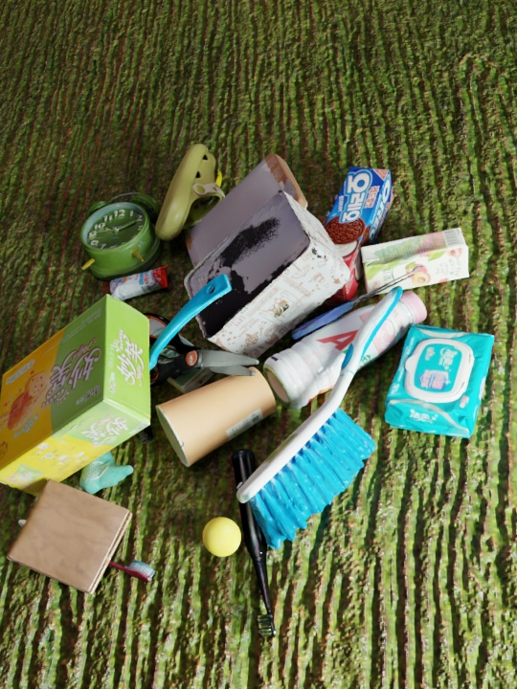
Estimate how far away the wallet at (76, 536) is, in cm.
96.9
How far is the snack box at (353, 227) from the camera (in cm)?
113.2
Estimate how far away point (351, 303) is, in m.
1.010
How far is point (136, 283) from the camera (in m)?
1.202
